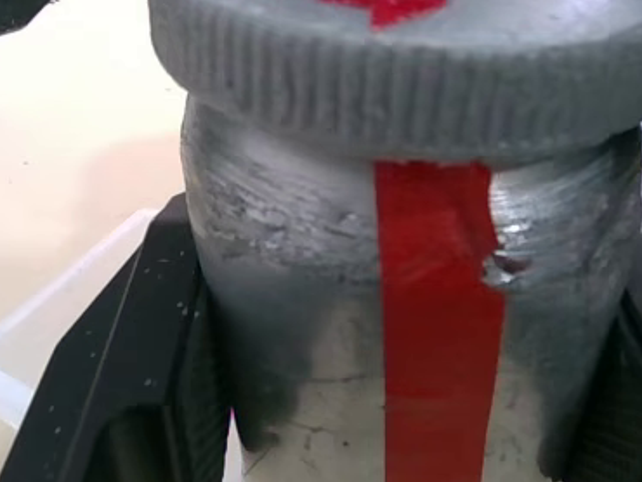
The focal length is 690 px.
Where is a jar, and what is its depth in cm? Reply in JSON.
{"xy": [420, 314], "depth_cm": 5.8}
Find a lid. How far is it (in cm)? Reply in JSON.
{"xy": [424, 2], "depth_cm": 5.4}
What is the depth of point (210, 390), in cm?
7.0
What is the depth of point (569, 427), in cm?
7.1
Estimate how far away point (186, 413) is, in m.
0.062
